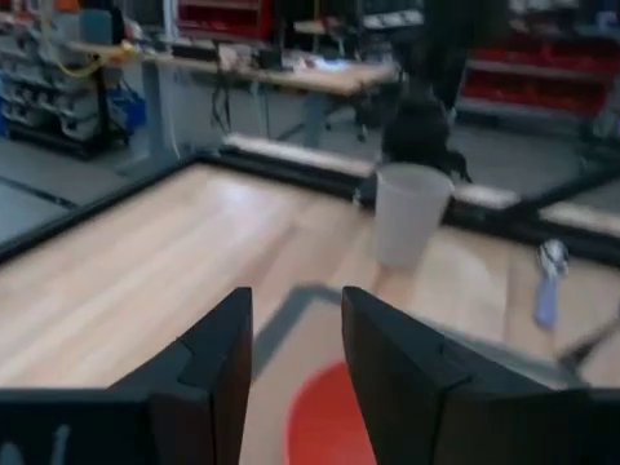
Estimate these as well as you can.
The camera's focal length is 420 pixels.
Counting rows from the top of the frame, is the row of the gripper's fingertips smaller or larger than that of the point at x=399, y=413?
Smaller.
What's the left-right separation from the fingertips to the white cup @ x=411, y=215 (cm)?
15.6 centimeters right.
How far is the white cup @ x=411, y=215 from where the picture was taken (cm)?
46.6 centimeters.
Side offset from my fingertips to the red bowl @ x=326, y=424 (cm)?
3.4 centimeters right.
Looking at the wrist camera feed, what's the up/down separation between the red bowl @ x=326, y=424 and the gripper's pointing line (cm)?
16.6 centimeters down.
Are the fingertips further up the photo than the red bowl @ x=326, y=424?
Yes.
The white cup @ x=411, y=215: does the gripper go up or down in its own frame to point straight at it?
Down.
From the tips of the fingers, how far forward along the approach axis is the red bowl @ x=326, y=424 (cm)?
13.1 centimeters.
